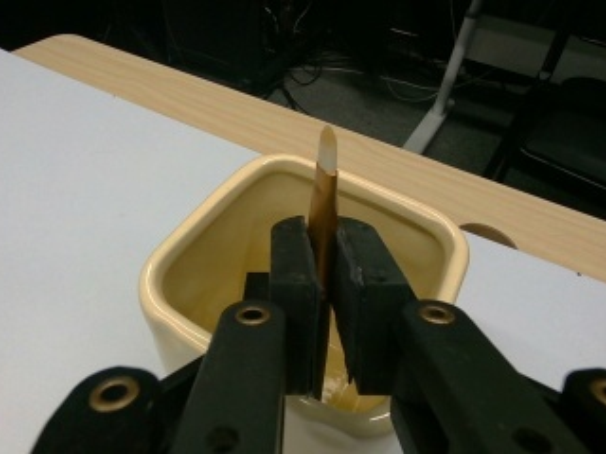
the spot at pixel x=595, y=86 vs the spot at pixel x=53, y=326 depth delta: 72.1 cm
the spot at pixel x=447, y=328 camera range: 6.6 cm
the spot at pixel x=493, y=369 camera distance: 5.7 cm
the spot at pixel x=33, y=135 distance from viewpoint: 32.9 cm
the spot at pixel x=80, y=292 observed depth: 23.1 cm
